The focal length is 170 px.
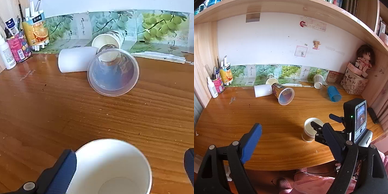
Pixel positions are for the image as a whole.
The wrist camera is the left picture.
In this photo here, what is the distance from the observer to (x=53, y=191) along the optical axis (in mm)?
77

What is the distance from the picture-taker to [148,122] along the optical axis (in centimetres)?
25.2

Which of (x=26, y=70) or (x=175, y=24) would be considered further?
(x=26, y=70)

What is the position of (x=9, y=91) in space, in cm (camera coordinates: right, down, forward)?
(-24.7, -1.8, 42.1)

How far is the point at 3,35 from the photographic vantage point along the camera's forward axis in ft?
1.672

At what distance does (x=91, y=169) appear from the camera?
0.153 metres

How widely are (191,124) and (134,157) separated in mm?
145

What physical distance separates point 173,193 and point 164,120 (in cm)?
11.9

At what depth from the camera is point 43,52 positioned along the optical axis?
56.3cm

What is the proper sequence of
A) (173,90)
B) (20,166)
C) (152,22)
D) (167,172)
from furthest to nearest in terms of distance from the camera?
1. (152,22)
2. (173,90)
3. (20,166)
4. (167,172)

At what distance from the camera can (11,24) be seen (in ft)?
1.443

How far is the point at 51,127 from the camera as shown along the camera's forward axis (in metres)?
0.288

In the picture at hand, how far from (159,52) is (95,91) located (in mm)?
192

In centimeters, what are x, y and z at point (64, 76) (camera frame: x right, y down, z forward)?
(-8.2, -5.1, 40.9)

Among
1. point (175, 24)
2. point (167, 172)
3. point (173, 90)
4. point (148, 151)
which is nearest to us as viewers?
point (167, 172)

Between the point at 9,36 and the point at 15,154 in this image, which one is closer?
the point at 15,154

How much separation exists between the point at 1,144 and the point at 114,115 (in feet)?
0.747

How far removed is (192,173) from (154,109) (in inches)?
7.57

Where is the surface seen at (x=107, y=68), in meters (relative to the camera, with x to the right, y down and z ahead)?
(0.020, -0.056, 0.327)

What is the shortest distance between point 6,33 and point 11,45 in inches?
1.91

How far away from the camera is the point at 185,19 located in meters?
0.369

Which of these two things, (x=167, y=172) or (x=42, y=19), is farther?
(x=42, y=19)

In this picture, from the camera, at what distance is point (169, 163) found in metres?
0.193
